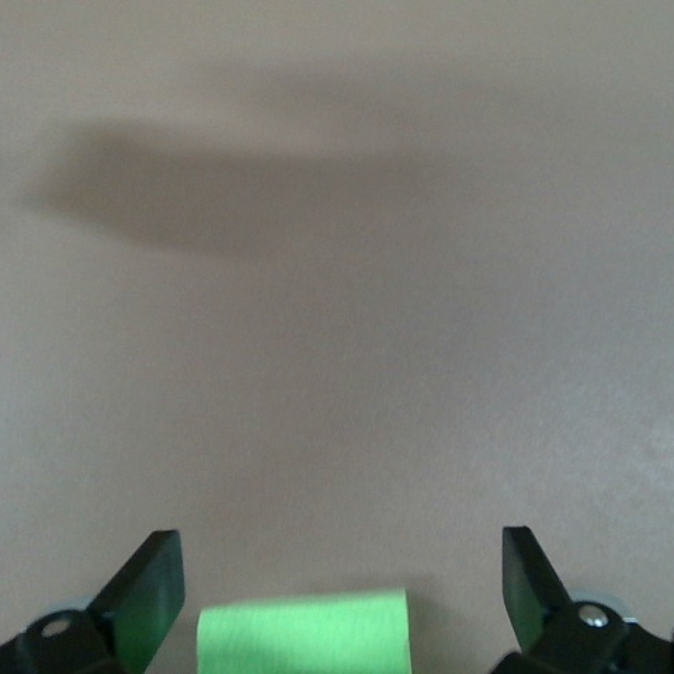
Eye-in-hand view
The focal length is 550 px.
**Question:** How distant is the green block from the gripper fingertips?
A. 3 centimetres
B. 1 centimetre
**Answer:** A. 3 centimetres

